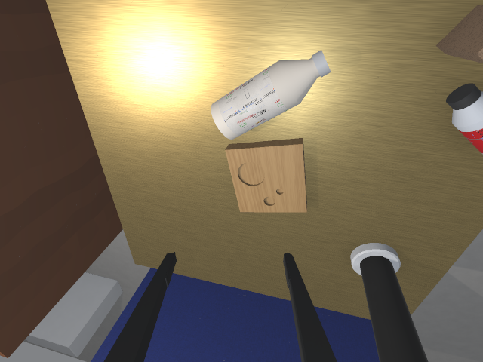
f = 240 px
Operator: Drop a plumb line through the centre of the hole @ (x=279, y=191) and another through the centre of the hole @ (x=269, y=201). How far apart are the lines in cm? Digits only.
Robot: 3.1
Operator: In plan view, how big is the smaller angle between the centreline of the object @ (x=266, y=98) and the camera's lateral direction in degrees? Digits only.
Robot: 33
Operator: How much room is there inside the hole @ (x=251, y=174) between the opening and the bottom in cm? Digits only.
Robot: 0.5
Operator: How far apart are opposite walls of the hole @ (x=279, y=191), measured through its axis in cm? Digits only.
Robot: 1.4
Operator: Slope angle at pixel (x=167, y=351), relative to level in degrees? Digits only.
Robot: 90
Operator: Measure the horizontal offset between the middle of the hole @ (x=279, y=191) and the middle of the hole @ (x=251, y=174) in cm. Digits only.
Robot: 6.1
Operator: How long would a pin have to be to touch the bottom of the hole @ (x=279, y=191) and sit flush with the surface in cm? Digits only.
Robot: 0.5
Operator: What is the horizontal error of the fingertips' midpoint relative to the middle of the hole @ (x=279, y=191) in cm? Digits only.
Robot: 15.6
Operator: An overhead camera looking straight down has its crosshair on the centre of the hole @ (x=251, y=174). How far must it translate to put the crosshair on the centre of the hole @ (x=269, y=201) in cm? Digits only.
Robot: 6.6
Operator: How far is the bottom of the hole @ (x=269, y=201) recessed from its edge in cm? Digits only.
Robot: 0.6
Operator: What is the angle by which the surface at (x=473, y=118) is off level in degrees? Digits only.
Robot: 40
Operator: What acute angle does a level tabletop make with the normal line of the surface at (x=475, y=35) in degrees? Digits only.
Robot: 0
